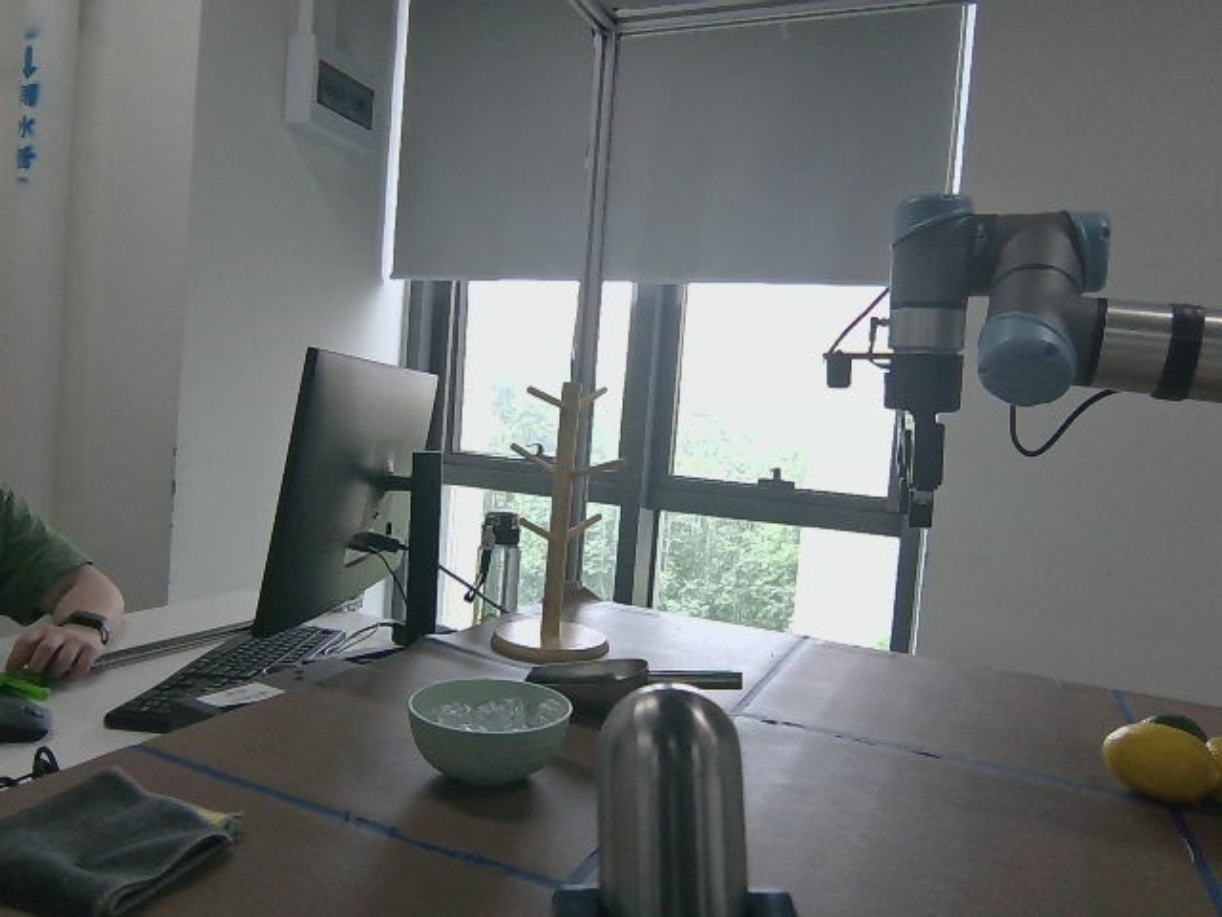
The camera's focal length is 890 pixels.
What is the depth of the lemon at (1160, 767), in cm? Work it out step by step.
Physical span ~ 6.4 cm
Endpoints: (1151, 797), (1174, 728)
Span in pixels = sqrt((1174 - 1151)**2 + (797 - 728)**2) = 73 px
Distance = focal length * physical span / span in pixels = 890 * 6.4 / 73 = 78.0 cm
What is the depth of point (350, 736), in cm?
79.0
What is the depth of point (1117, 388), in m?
0.754
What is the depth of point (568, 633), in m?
1.177
